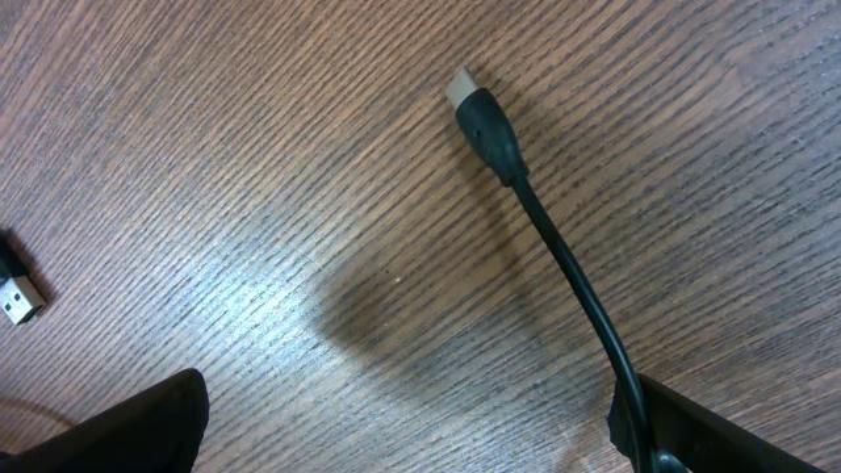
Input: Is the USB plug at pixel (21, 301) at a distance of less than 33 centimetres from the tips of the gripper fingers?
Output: yes
